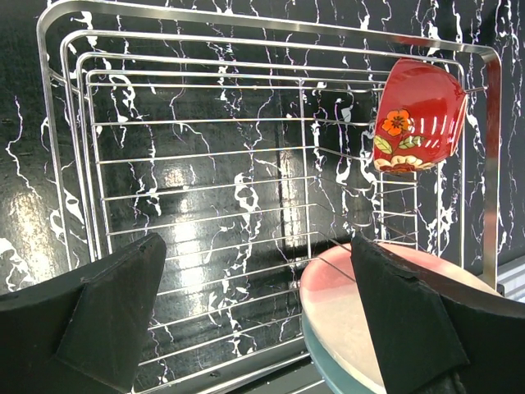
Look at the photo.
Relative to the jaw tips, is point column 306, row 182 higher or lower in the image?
Higher

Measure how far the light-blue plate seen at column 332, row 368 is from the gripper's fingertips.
16.5 cm

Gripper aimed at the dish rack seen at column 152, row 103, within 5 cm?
No

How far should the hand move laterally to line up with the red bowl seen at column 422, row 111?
Right: 14.1 cm

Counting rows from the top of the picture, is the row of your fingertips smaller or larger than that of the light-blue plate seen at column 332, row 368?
Smaller

